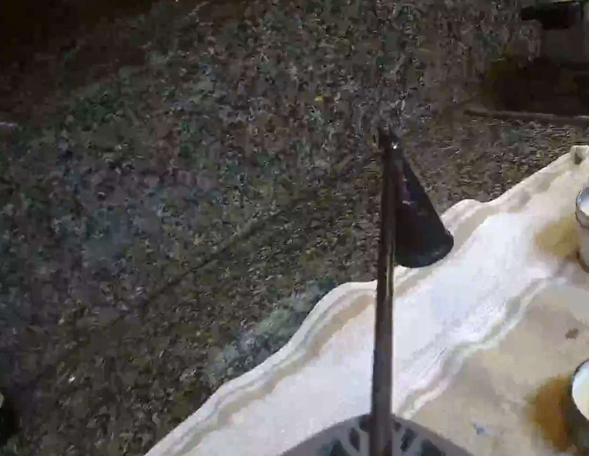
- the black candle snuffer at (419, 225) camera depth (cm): 20.1
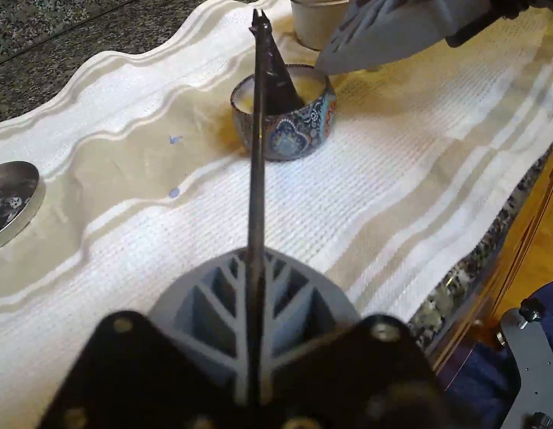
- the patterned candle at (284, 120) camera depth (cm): 19.1
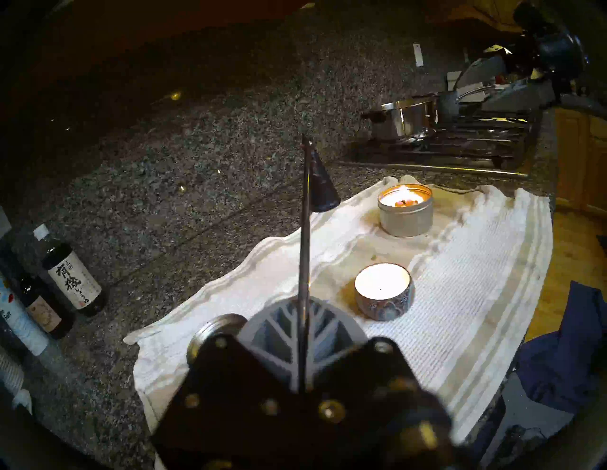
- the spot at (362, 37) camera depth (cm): 73.7
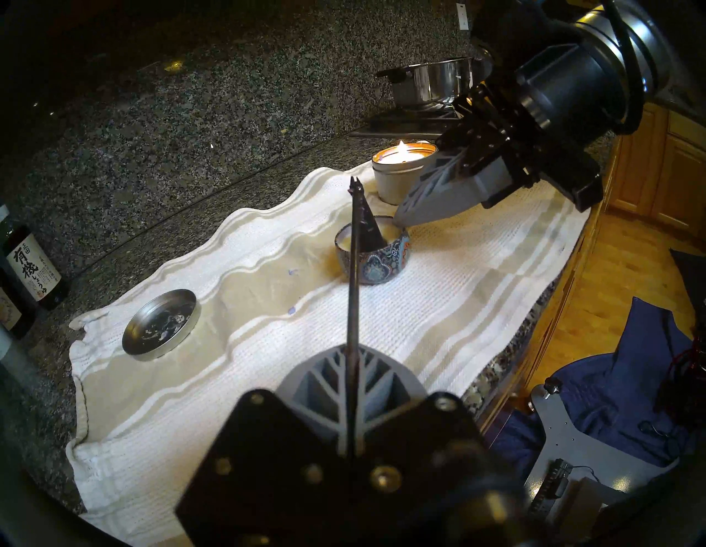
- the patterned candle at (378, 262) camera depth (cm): 20.2
